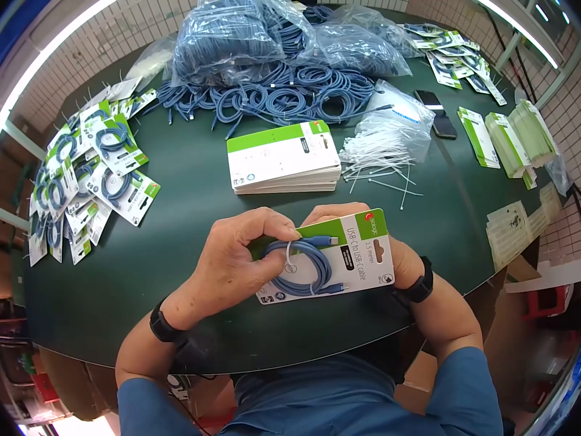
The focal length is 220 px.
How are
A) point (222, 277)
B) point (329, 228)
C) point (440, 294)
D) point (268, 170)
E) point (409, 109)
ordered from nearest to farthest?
point (222, 277), point (329, 228), point (440, 294), point (268, 170), point (409, 109)

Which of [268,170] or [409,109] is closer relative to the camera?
[268,170]

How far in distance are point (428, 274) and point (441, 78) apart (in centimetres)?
65.9

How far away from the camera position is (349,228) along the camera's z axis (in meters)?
0.222

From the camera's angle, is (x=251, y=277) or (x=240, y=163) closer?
(x=251, y=277)

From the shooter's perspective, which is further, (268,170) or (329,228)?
(268,170)

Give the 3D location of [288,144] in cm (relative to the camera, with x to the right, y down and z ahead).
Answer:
(-0.3, -12.5, 36.7)

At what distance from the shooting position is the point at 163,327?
0.212m

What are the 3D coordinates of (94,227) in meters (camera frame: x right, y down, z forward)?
(-0.450, 0.023, 0.365)

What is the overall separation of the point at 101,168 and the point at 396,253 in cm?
58.5

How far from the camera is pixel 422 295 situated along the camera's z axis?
0.254 meters

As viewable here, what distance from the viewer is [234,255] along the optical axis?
7.96 inches

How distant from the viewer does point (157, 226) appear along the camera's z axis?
15.21 inches

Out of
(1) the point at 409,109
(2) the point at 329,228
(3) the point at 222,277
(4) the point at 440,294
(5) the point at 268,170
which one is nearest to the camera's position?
(3) the point at 222,277

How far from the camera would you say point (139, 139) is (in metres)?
0.448

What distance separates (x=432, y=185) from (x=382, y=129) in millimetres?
154

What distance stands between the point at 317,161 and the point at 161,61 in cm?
66.8

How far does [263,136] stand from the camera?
0.374m

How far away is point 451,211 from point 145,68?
0.975 metres

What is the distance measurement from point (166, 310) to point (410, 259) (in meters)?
0.311

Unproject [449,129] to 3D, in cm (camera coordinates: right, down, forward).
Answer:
(38.9, -21.5, 41.2)

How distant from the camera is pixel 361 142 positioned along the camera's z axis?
395 millimetres

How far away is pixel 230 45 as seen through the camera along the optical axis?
33.9 centimetres
